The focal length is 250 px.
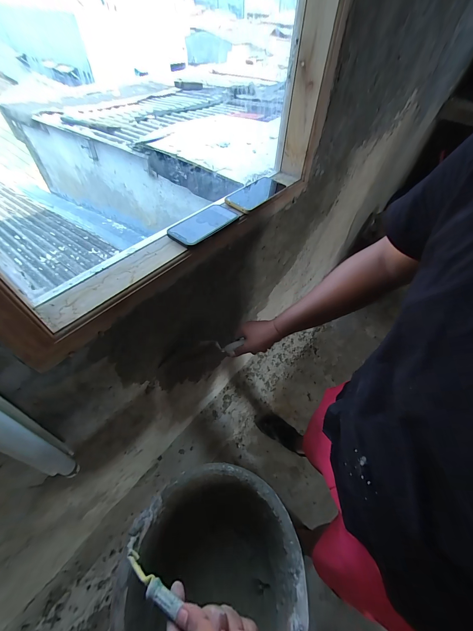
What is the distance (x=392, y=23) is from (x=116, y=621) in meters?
1.295

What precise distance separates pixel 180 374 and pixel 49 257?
1823 mm

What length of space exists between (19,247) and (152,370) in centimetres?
223.0

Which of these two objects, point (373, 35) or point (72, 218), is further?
point (72, 218)

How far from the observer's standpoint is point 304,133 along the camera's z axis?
618mm

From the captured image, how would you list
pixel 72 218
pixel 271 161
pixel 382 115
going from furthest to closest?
pixel 72 218
pixel 271 161
pixel 382 115

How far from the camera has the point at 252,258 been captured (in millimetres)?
735

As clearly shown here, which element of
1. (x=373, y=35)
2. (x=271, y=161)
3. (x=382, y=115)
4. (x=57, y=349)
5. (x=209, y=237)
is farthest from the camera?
(x=271, y=161)

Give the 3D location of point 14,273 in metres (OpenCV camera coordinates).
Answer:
(-1.593, -0.305, 1.805)

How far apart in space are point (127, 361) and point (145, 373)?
0.097 metres

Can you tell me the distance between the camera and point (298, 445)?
114.5cm

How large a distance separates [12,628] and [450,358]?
4.645 ft

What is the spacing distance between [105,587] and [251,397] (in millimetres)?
881

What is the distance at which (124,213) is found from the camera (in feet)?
6.240

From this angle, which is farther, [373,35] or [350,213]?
[350,213]

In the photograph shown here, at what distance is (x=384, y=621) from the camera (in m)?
0.413

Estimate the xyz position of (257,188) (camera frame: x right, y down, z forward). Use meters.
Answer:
(0.056, -0.336, 0.667)

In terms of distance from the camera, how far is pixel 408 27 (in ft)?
2.232

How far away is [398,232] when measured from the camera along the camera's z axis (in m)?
0.319

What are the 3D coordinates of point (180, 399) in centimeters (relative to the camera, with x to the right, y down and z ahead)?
(-20.4, 30.8, 91.9)

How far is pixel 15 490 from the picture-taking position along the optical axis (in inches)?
18.56

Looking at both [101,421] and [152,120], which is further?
[152,120]

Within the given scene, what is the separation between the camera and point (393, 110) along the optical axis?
97.6cm
